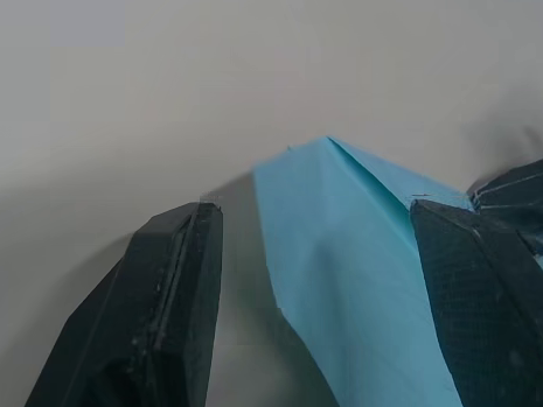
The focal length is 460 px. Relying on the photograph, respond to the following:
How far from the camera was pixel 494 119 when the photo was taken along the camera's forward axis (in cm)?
23.9

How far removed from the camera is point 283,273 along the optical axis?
0.118 m

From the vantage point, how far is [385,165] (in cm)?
16.7

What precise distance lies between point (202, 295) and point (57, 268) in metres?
0.045

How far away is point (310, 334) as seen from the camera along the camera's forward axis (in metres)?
0.112

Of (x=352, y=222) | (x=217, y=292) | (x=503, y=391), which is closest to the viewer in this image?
(x=503, y=391)

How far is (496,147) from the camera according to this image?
0.735 feet

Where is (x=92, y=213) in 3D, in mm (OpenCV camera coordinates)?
(-42, 2, 110)

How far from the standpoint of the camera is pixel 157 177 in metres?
0.122

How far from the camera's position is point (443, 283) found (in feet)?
0.275

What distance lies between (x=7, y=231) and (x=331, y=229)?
8.2cm

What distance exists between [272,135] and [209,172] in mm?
29

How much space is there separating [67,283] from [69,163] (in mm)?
31

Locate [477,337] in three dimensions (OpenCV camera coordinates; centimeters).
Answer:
(3.1, 2.0, 7.1)

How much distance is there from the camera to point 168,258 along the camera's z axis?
6.9 cm

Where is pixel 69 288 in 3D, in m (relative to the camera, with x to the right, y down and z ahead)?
(-0.043, 0.018, 0.100)

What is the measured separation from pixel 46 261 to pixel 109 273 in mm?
40

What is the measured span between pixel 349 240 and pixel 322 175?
0.081 ft

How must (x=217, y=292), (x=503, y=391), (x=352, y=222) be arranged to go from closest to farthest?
(x=503, y=391) < (x=217, y=292) < (x=352, y=222)

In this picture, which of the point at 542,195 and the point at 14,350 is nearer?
the point at 14,350

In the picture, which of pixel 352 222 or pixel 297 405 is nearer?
pixel 297 405

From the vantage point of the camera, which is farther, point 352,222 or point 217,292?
point 352,222

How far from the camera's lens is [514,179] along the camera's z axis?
18.2cm
